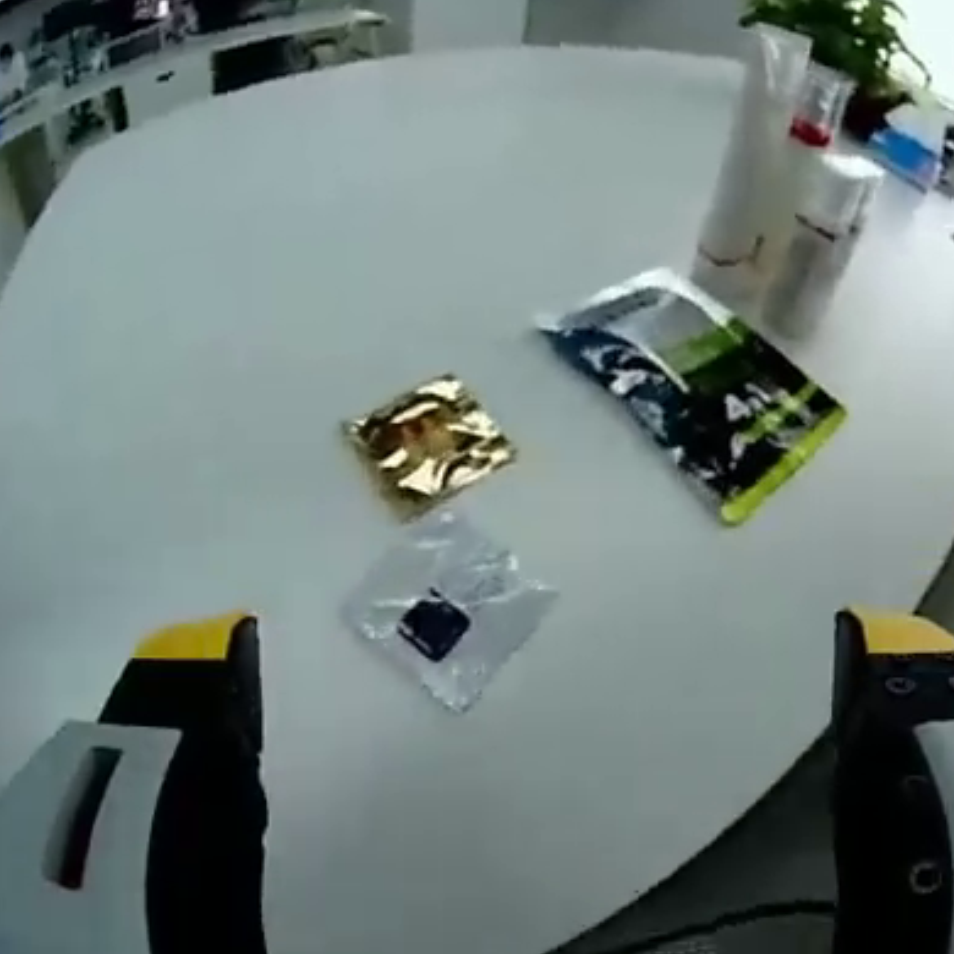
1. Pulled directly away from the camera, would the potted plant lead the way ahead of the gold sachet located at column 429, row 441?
Yes.
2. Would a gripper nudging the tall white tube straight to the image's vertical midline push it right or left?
Left.
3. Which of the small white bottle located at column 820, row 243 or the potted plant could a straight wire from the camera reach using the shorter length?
The small white bottle.
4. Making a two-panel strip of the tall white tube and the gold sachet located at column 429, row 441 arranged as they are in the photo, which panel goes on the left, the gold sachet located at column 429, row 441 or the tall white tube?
The gold sachet.
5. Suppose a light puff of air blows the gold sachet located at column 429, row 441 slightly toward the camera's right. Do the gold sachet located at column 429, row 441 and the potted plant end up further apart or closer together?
Closer together.
